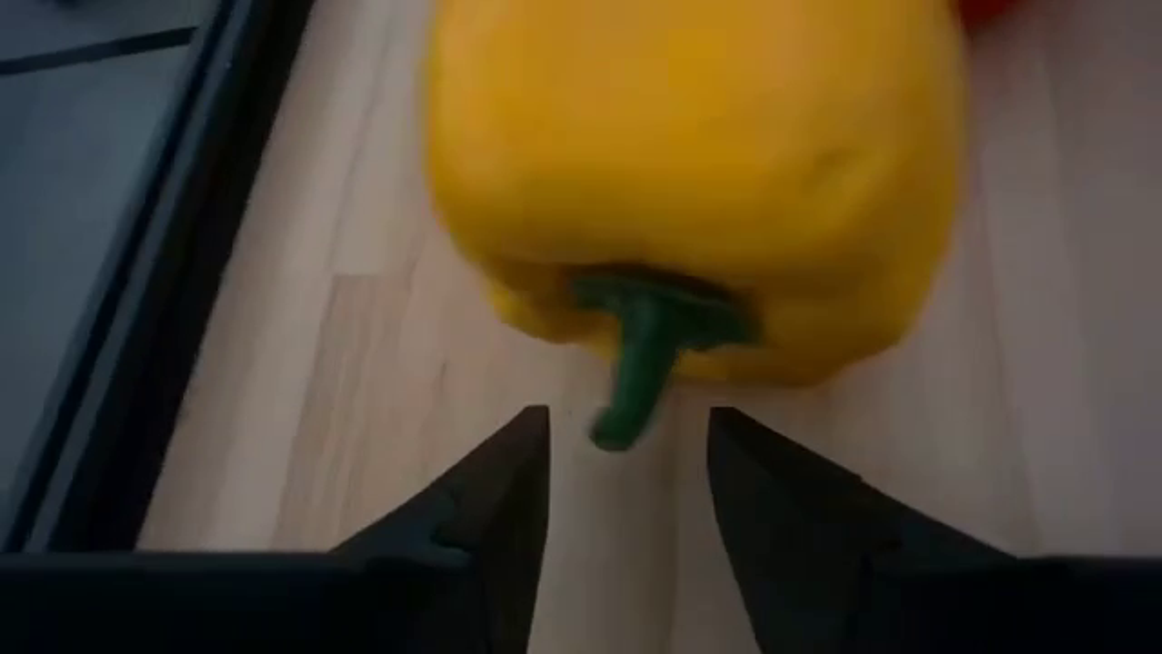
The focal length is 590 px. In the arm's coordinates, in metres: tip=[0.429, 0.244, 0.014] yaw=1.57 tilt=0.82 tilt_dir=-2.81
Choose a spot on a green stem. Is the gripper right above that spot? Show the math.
Green stem: pixel (640, 366)
Spot straight below the gripper: (649, 443)
Offset right in the image ≈ 0.007 m
Offset up in the image ≈ 0.004 m
Image right, in the arm's axes = (cos(yaw), sin(yaw)) = (cos(1.57), sin(1.57)) = (0.001, 1.000)
Image up, in the arm's axes = (-sin(yaw), cos(yaw)) = (-1.000, 0.001)
Move = offset right * image right + offset up * image up = 0.007 * (0.001, 1.000) + 0.004 * (-1.000, 0.001) = (-0.004, 0.007) m
New position = tip + move = (0.429, 0.244) + (-0.004, 0.007) = (0.425, 0.251) m
Distance to move = sqrt((-0.004)^2 + 0.007^2) = 0.008 m
Lined up (within 0.02 m)? 0.008 < 0.02, so yes
